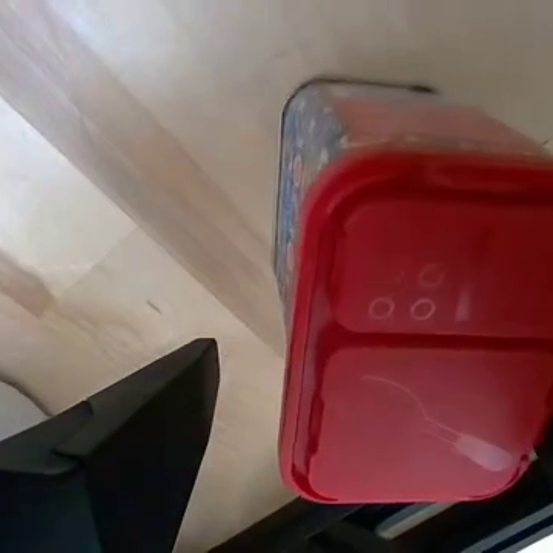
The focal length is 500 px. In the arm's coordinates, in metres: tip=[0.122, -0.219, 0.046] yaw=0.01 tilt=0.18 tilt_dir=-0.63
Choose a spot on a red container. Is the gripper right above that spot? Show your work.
Red container: pixel (437, 324)
Where the gripper would land: (363, 367)
Error right in the picture ≈ 0.003 m
Error up in the picture ≈ 0.028 m
Picture right, in the arm's axes = (cos(yaw), sin(yaw)) = (cos(0.01), sin(0.01)) = (1.000, 0.010)
Picture up, in the arm's axes = (-sin(yaw), cos(yaw)) = (-0.010, 1.000)
Move = error right × picture right + error up × picture up = 0.003 × (1.000, 0.010) + 0.028 × (-0.010, 1.000) = (0.003, 0.028) m
New position = tip + move = (0.122, -0.219) + (0.003, 0.028) = (0.125, -0.191) m
Distance to move = √(0.003² + 0.028²) = 0.028 m
Lined up (within 0.02 m)? 0.028 ≥ 0.02, so no
